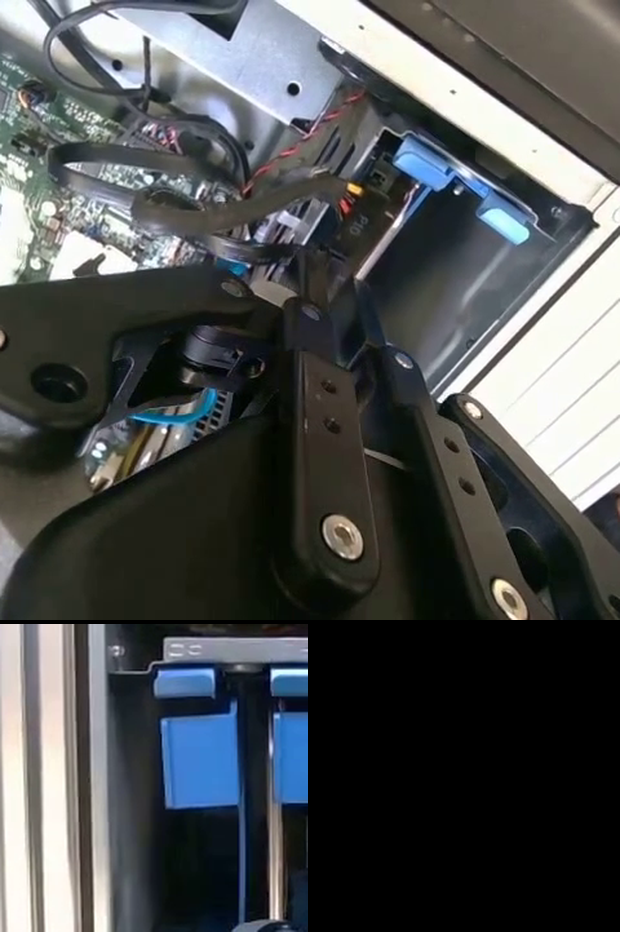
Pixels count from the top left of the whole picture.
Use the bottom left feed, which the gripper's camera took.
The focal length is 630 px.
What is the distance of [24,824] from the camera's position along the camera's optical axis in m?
0.349

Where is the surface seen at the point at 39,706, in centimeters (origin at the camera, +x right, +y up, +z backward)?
(-5.8, 3.8, -33.9)

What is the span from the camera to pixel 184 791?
17.9 cm

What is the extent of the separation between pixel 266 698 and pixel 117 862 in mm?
64

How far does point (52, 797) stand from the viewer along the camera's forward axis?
0.345 m

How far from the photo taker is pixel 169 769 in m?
0.179

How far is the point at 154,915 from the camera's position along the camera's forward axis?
261 millimetres

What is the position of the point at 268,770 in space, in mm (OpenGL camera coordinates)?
(34, 2, -183)

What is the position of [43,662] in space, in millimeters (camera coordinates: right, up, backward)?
(-56, 60, -335)

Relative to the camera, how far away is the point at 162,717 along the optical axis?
179mm

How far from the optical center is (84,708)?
0.171m

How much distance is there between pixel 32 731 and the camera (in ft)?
1.119

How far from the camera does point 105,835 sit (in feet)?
0.572
